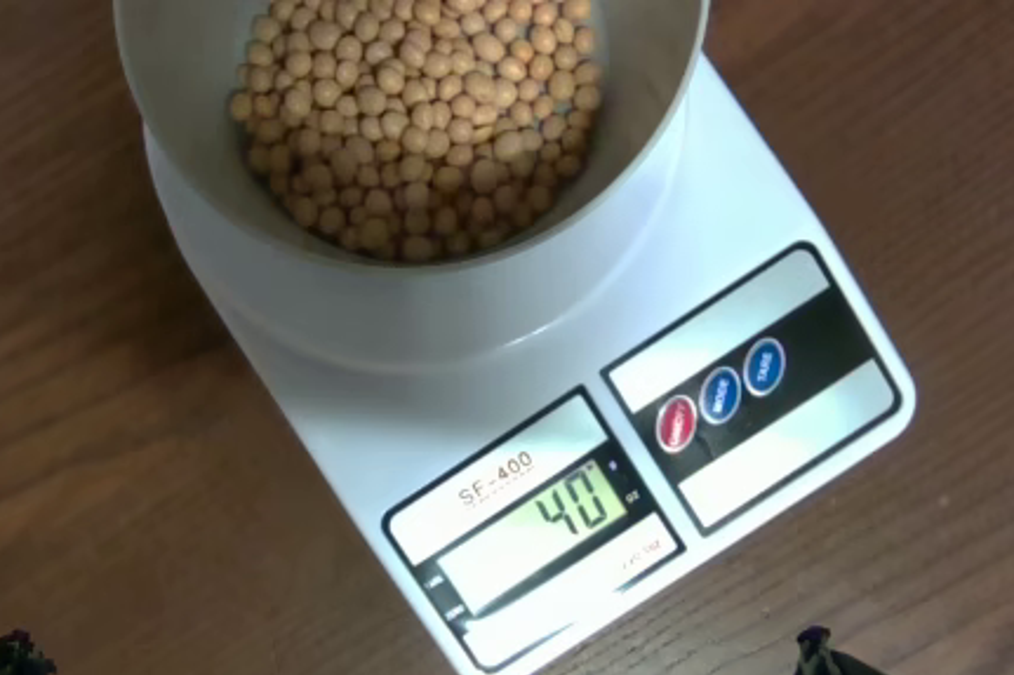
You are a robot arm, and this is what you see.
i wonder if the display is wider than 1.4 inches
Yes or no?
No
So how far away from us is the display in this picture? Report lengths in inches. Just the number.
8.3
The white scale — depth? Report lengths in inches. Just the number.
8.3
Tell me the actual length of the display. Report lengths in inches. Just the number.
2.0
